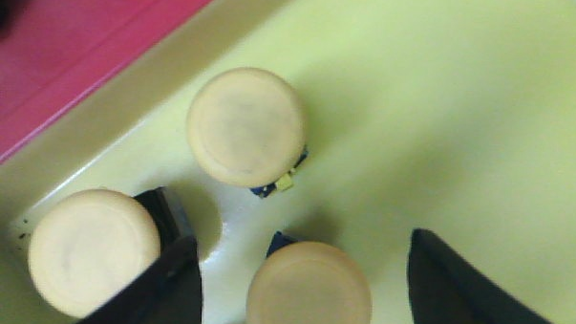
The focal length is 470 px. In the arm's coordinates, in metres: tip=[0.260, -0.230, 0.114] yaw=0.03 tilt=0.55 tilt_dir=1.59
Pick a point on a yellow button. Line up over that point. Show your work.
Yellow button: pixel (309, 307)
Where the gripper would land: (314, 262)
Offset right in the image ≈ -0.001 m
Offset up in the image ≈ -0.013 m
Image right, in the arm's axes = (cos(yaw), sin(yaw)) = (cos(0.03), sin(0.03)) = (1.000, 0.030)
Image up, in the arm's axes = (-sin(yaw), cos(yaw)) = (-0.030, 1.000)
Move = offset right × image right + offset up × image up = -0.001 × (1.000, 0.030) + (-0.013) × (-0.030, 1.000) = (-0.001, -0.013) m
New position = tip + move = (0.260, -0.230) + (-0.001, -0.013) = (0.259, -0.243) m
Length of the move = √((-0.001)² + (-0.013)²) = 0.013 m
Lined up before moving (within 0.02 m)? 0.013 < 0.02, so yes
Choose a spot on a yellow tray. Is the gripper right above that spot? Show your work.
Yellow tray: pixel (451, 75)
Where the gripper would land: (314, 262)
Offset right in the image ≈ 0.068 m
Offset up in the image ≈ 0.082 m
Image right, in the arm's axes = (cos(yaw), sin(yaw)) = (cos(0.03), sin(0.03)) = (1.000, 0.030)
Image up, in the arm's axes = (-sin(yaw), cos(yaw)) = (-0.030, 1.000)
Move = offset right × image right + offset up × image up = 0.068 × (1.000, 0.030) + 0.082 × (-0.030, 1.000) = (0.066, 0.084) m
New position = tip + move = (0.260, -0.230) + (0.066, 0.084) = (0.326, -0.146) m
Length of the move = √(0.066² + 0.084²) = 0.107 m
Lined up (within 0.02 m)? 0.107 ≥ 0.02, so no
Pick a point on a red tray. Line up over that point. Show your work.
Red tray: pixel (83, 20)
Where the gripper would land: (314, 262)
Offset right in the image ≈ -0.107 m
Offset up in the image ≈ 0.111 m
Image right, in the arm's axes = (cos(yaw), sin(yaw)) = (cos(0.03), sin(0.03)) = (1.000, 0.030)
Image up, in the arm's axes = (-sin(yaw), cos(yaw)) = (-0.030, 1.000)
Move = offset right × image right + offset up × image up = -0.107 × (1.000, 0.030) + 0.111 × (-0.030, 1.000) = (-0.110, 0.108) m
New position = tip + move = (0.260, -0.230) + (-0.110, 0.108) = (0.150, -0.122) m
Length of the move = √((-0.110)² + 0.108²) = 0.154 m
Lined up before moving (within 0.02 m)? 0.154 ≥ 0.02, so no
